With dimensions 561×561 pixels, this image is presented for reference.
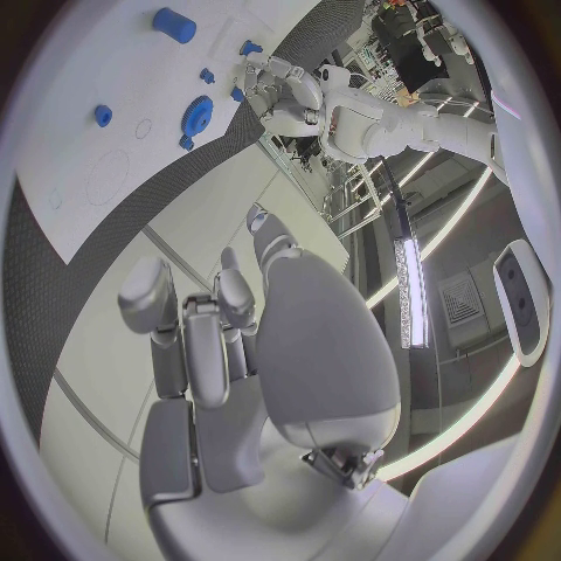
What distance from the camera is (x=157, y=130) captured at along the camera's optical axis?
0.142 metres

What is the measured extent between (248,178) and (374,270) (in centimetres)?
235.7

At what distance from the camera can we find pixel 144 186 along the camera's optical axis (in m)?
0.213

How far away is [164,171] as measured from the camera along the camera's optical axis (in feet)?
0.797

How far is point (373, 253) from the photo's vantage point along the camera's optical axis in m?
2.539

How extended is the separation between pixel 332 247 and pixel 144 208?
1.392m

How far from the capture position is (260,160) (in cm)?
121.9

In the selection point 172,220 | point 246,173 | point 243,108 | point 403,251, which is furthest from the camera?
point 246,173

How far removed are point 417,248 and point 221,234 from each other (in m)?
1.203

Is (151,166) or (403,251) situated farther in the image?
(403,251)

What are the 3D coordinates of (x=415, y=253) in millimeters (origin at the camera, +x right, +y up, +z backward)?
(596, 94, -516)

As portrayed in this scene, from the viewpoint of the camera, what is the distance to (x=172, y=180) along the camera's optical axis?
0.299 meters

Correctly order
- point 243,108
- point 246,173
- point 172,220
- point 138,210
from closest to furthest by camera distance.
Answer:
point 138,210, point 243,108, point 172,220, point 246,173

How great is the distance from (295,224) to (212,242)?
2.195ft

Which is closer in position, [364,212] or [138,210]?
[138,210]

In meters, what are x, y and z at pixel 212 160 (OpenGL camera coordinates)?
(-0.201, 0.304, -0.424)

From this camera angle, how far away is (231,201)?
1.159 meters

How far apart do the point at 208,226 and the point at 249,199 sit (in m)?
0.419

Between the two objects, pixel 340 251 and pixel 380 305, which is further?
pixel 380 305

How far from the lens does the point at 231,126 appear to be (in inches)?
13.76

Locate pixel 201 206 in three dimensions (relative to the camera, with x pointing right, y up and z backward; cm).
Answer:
(-51.4, 41.2, -98.3)

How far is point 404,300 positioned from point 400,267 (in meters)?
0.119

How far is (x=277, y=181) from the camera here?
4.177ft
